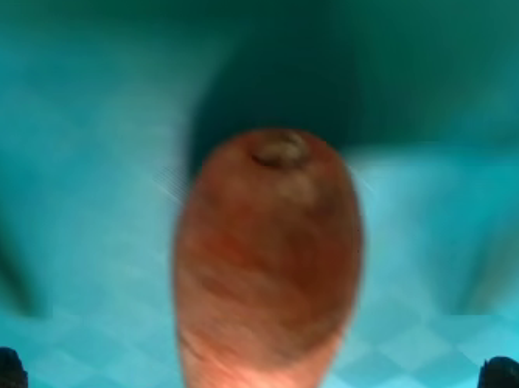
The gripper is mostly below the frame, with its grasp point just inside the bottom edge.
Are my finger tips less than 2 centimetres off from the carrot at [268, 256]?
no
